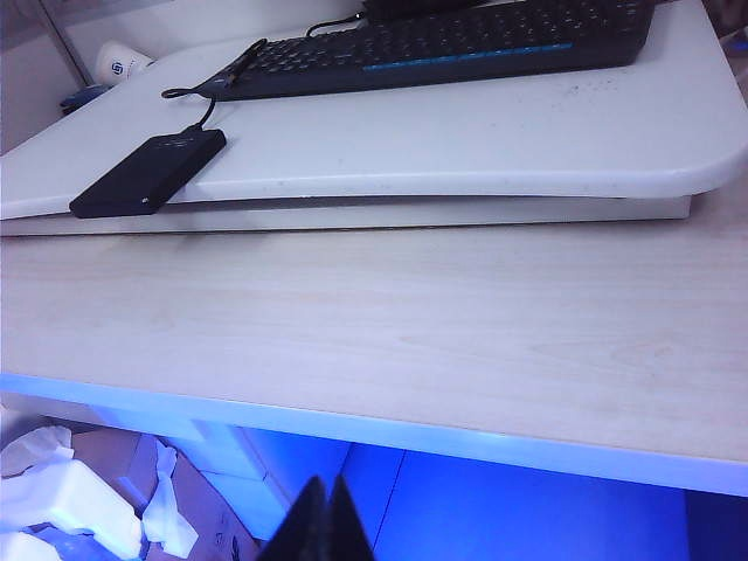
The estimated depth of the keyboard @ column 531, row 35 from the camera is 439 mm.
Before approaching the keyboard, the arm must first move 124 mm to the right and 23 mm up.
